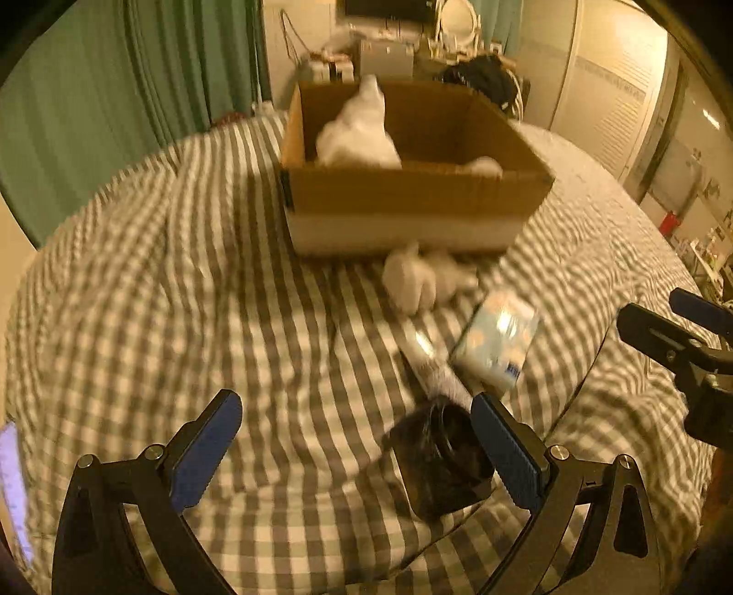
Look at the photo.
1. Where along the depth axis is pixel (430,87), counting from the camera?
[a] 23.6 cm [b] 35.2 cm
a
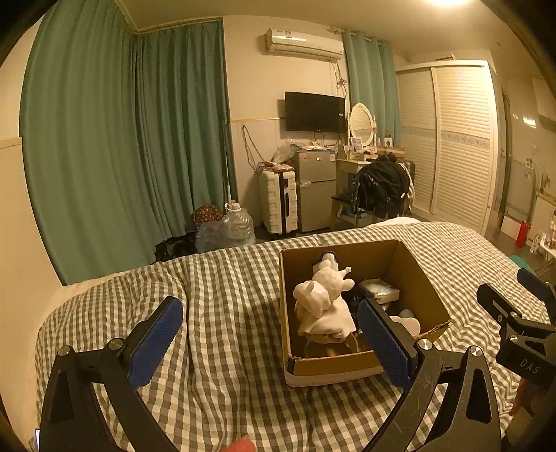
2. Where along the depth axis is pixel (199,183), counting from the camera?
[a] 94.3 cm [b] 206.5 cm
b
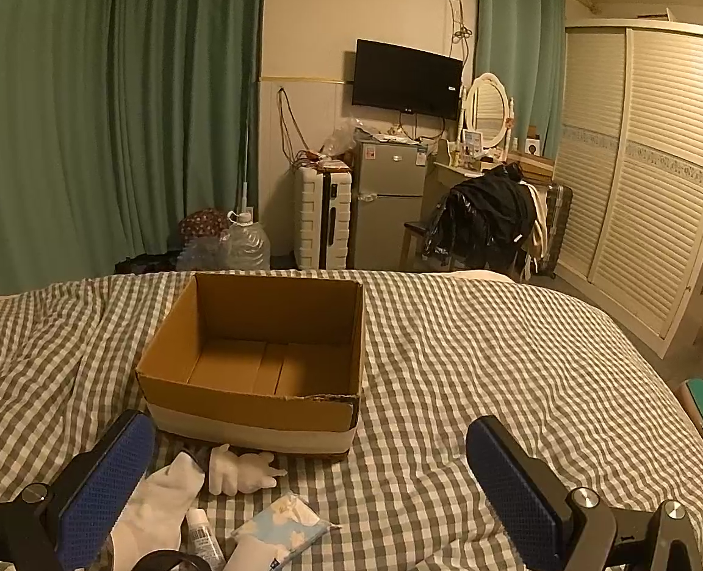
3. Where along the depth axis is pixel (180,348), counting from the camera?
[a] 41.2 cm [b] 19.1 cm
a
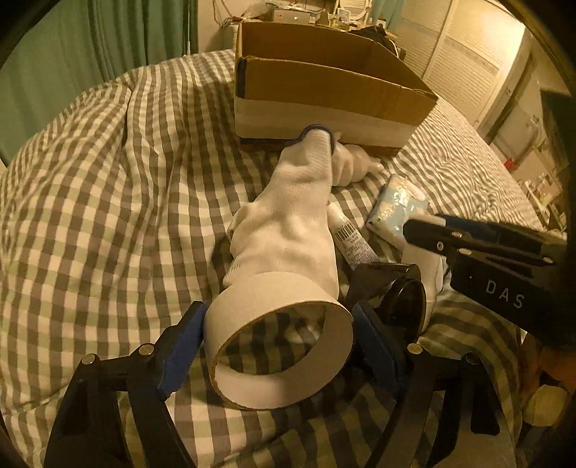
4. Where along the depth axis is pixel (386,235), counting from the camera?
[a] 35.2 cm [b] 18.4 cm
b
